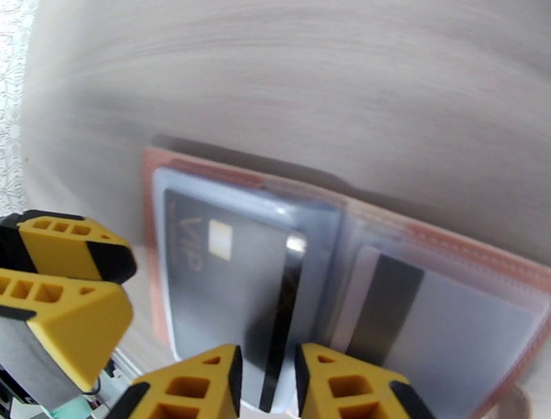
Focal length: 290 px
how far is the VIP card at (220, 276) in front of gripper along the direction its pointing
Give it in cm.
1.2 cm ahead.
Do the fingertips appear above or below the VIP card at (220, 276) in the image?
In the image, the fingertips are below the VIP card at (220, 276).
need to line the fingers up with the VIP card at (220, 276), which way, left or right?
It's left for the VIP card at (220, 276).
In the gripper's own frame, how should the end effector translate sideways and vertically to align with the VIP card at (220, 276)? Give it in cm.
Move the gripper 1.9 cm left and 2.7 cm up.
